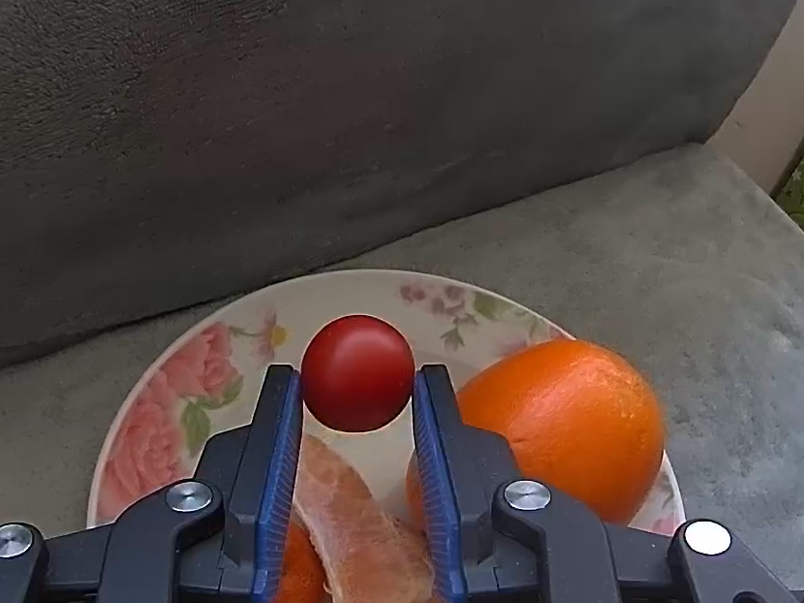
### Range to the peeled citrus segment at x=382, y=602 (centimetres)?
12.7

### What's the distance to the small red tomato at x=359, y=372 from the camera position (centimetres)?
11.3

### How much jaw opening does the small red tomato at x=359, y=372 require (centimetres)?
2.3

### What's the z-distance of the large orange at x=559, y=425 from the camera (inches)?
5.3

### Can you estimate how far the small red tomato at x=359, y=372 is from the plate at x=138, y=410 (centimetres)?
8.2

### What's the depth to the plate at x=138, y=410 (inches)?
6.2

